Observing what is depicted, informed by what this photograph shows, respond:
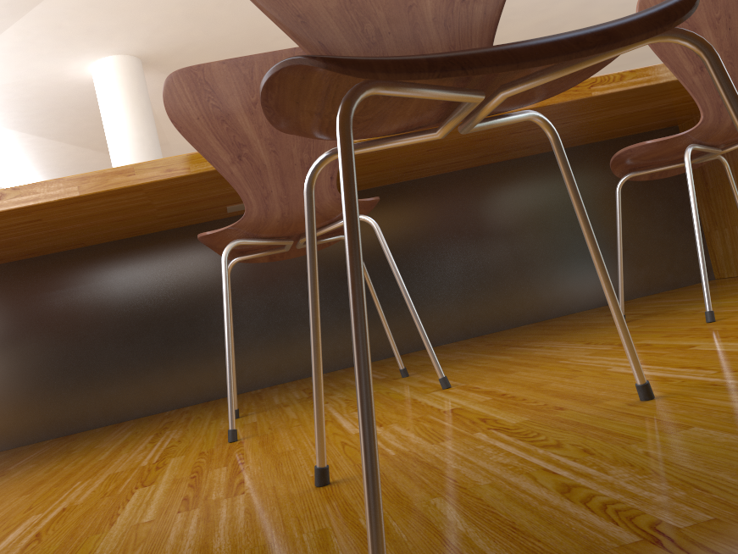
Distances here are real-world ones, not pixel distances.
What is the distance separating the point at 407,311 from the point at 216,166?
3.89 feet

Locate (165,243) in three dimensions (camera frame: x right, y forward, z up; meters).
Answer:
(-0.64, 2.36, 0.11)

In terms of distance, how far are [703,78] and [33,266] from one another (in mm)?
1902

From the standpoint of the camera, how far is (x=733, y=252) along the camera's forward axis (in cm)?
254

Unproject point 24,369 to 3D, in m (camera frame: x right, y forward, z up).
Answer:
(-1.05, 2.26, -0.28)

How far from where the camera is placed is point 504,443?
86 cm

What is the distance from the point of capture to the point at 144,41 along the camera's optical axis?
243 inches

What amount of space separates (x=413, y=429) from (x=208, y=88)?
743 mm

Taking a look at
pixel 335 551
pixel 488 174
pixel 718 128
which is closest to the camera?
pixel 335 551

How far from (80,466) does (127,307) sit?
0.90m

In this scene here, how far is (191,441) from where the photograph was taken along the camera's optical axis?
1.49m

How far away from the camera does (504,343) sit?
206 cm

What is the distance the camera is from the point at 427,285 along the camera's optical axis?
2.49 meters

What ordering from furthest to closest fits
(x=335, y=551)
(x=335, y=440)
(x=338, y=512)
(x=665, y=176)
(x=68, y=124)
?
1. (x=68, y=124)
2. (x=665, y=176)
3. (x=335, y=440)
4. (x=338, y=512)
5. (x=335, y=551)

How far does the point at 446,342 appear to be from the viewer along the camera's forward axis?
8.15ft

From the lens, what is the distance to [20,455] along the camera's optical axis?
1984mm

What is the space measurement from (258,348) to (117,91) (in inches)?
181

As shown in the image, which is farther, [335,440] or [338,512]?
[335,440]

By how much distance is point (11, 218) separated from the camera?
1688mm

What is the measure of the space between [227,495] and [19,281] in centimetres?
165

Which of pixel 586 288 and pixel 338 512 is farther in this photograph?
pixel 586 288

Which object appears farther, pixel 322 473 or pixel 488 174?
pixel 488 174

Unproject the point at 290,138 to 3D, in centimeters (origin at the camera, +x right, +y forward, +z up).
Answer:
(-15, 142, 26)
